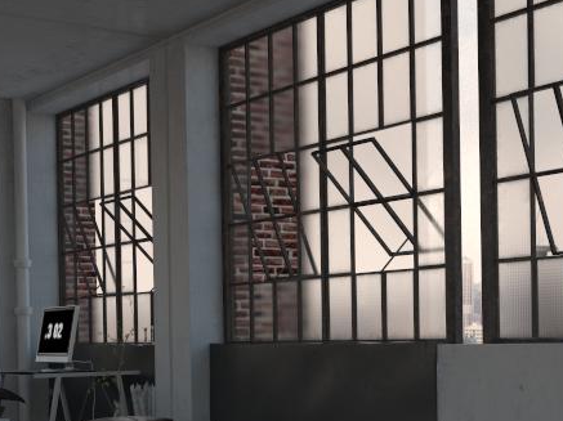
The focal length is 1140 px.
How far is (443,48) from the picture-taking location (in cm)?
686

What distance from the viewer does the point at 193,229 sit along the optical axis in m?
8.68

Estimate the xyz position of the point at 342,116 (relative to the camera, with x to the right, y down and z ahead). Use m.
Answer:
(0.40, -0.61, 7.69)

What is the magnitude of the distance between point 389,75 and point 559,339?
2.16 meters

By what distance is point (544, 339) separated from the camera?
6.07 m

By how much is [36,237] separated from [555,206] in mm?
6324

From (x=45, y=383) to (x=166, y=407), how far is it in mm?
2669

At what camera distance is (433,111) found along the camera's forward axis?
695cm

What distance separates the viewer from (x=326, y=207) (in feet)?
25.4

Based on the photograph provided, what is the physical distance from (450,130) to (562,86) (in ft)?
3.16

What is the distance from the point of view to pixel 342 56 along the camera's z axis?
7725 millimetres

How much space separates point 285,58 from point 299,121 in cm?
50

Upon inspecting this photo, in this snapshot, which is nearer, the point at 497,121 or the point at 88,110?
the point at 497,121

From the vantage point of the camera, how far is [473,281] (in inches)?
1574

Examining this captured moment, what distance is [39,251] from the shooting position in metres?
11.2

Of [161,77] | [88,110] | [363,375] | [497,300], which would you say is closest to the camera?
[497,300]

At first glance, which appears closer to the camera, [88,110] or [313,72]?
[313,72]

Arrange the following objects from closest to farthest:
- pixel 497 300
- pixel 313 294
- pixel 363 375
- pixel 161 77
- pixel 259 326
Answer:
pixel 497 300 < pixel 363 375 < pixel 313 294 < pixel 259 326 < pixel 161 77

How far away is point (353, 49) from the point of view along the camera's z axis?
7626 mm

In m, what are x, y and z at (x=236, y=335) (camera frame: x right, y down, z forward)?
(-0.34, 0.95, 8.64)

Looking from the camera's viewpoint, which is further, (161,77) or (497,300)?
(161,77)

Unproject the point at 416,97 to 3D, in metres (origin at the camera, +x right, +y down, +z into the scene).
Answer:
(0.82, -0.68, 7.08)

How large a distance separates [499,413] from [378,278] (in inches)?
56.8
